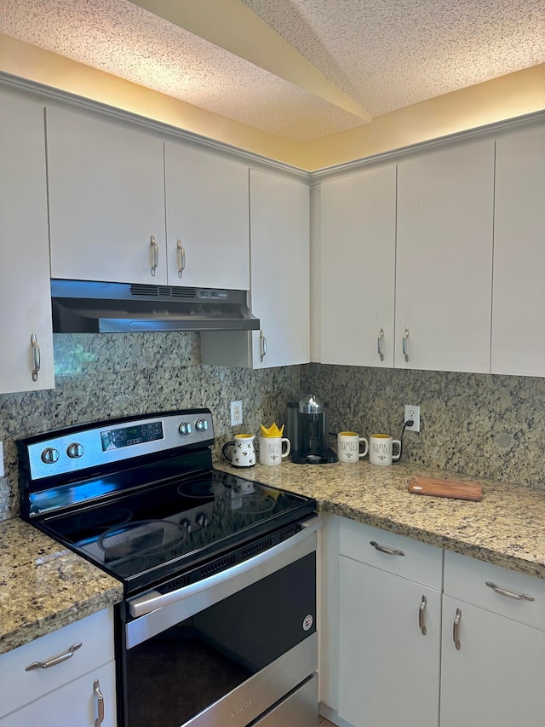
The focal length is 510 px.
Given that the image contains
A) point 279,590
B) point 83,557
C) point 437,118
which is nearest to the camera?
point 83,557

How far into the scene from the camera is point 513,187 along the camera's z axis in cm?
171

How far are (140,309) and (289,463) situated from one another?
1046mm

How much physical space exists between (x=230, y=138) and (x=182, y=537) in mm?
1694

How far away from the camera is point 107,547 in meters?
1.50

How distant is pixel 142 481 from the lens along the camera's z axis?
197 centimetres

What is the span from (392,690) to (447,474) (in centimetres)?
83

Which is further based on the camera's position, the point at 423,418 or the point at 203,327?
the point at 423,418

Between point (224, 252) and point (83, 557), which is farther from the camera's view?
point (224, 252)

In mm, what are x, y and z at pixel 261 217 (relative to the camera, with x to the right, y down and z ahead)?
(-48, -604, 2104)

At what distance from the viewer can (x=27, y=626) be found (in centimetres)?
111

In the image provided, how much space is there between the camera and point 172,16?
151 centimetres

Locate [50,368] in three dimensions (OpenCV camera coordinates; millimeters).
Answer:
(-654, 15, 1496)

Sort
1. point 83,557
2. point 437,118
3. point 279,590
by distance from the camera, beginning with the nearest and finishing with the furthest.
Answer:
point 83,557 < point 279,590 < point 437,118

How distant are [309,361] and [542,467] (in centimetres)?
103

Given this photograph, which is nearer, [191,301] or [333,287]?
[191,301]

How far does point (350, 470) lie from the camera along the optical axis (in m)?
2.20

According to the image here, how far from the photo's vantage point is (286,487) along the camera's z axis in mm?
2008

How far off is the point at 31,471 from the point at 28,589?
1.60 ft

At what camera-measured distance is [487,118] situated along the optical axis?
6.54 feet

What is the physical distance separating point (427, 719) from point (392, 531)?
618mm

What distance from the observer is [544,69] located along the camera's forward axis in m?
1.83

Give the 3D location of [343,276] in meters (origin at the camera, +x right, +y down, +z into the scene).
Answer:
(0.31, -0.38, 2.20)
